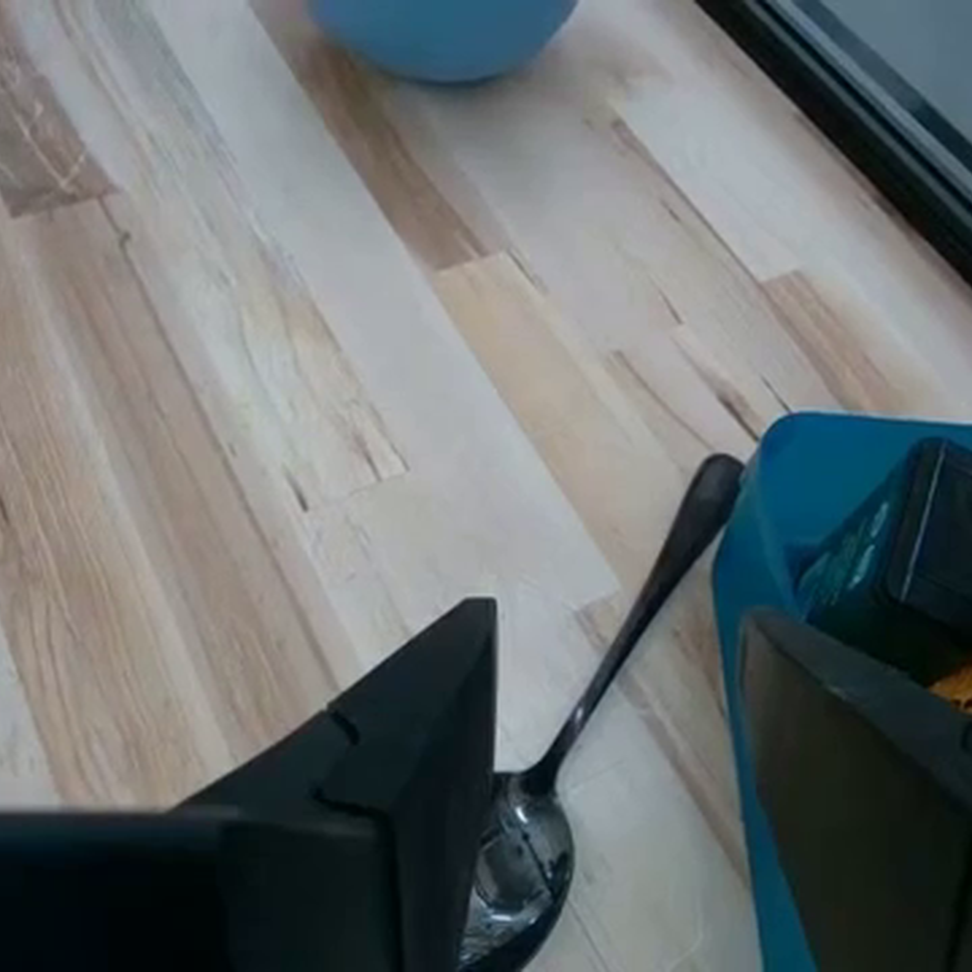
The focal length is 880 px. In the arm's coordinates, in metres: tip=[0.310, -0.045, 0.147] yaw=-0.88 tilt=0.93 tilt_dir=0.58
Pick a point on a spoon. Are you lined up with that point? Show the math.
Spoon: at (608, 657)
Where the gripper would land if it went straight down: (500, 848)
Error right in the image ~ 0.035 m
Error up in the image ~ 0.062 m
Image right, in the arm's axes = (cos(yaw), sin(yaw)) = (cos(-0.88), sin(-0.88)) = (0.637, -0.771)
Image up, in the arm's axes = (-sin(yaw), cos(yaw)) = (0.771, 0.637)
Move = error right * image right + error up * image up = 0.035 * (0.637, -0.771) + 0.062 * (0.771, 0.637) = (0.070, 0.013) m
Goal = tip + move = (0.310, -0.045) + (0.070, 0.013) = (0.380, -0.032) m
Length of the move = sqrt(0.070**2 + 0.013**2) = 0.071 m
Lined up (within 0.02 m)? 0.071 >= 0.02, so no
